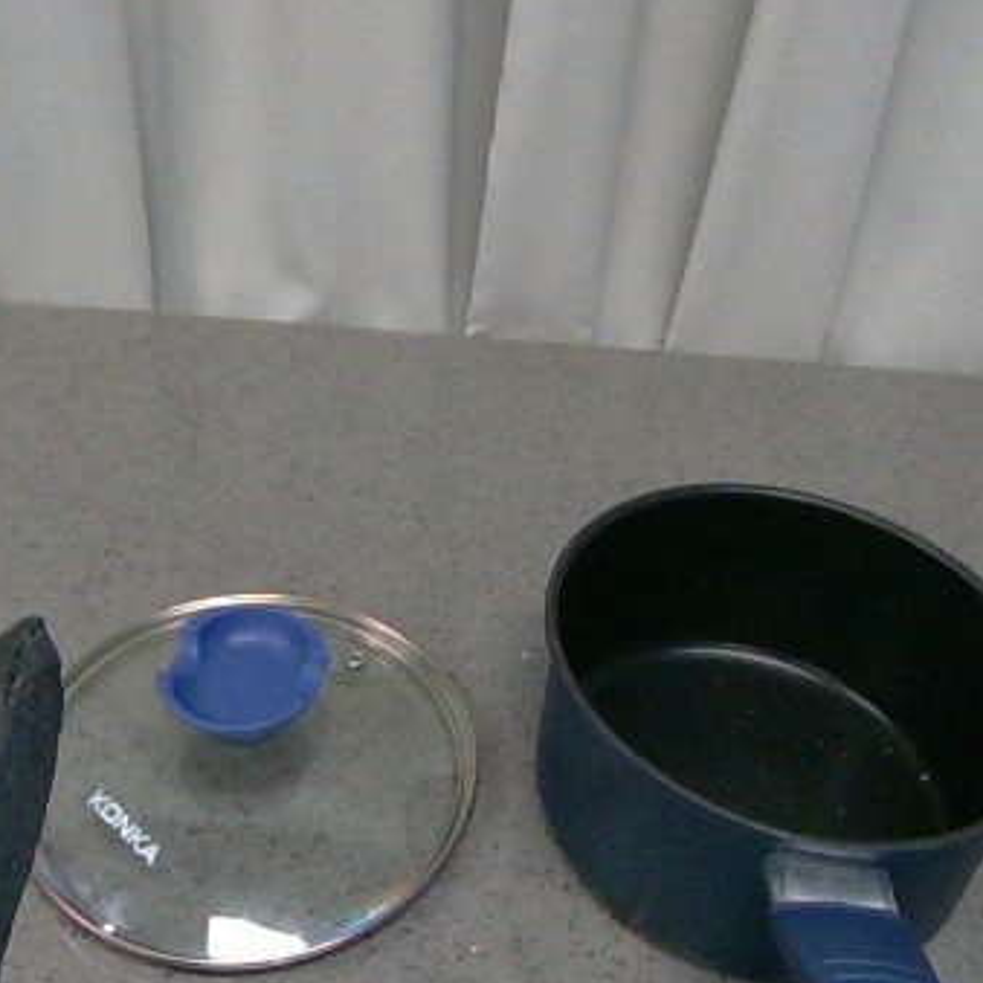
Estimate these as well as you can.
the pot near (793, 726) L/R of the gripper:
Right.
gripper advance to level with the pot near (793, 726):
27 cm.
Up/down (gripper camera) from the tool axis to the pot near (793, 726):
Down.
